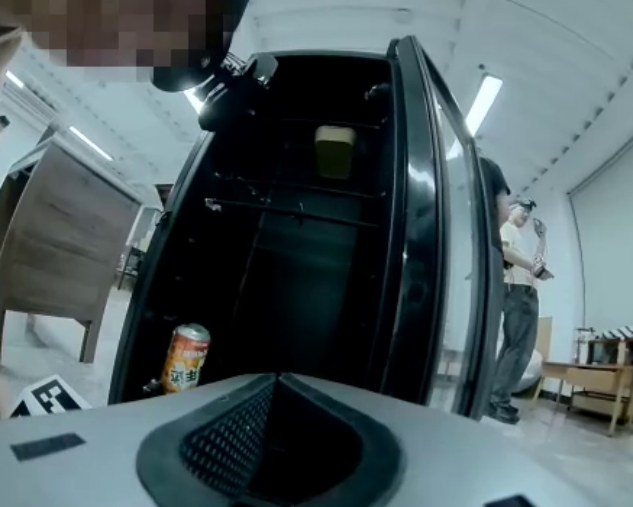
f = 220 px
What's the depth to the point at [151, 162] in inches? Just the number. 144.0
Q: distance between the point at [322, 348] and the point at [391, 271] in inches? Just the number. 12.4
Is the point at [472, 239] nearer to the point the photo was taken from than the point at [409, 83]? No.
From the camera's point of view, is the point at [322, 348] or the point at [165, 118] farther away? point at [165, 118]
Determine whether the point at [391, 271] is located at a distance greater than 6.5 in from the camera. Yes.
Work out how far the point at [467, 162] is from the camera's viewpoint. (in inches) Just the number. 21.0
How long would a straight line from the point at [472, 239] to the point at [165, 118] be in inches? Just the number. 158.1
